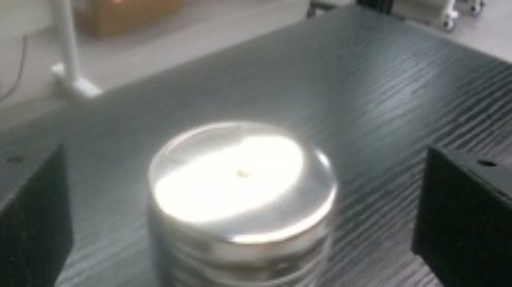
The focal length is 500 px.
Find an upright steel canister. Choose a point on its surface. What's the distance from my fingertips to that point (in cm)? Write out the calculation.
Where the fingertips would meet: at (236, 190), depth ~ 11.4 cm
Upright steel canister: at (242, 265), depth ~ 9.4 cm
Ahead = object depth - fingertip depth = 9.4 - 11.4 = -2.0 cm
Right of the fingertips ~ 0.0 cm
Down from the fingertips ~ 1.3 cm
Distance = sqrt(ahead**2 + right**2 + down**2) = sqrt((-2.0)**2 + 0.0**2 + 1.3**2) = 2.4 cm
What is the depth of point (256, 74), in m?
0.30
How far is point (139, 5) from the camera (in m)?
2.36
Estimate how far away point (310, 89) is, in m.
0.29
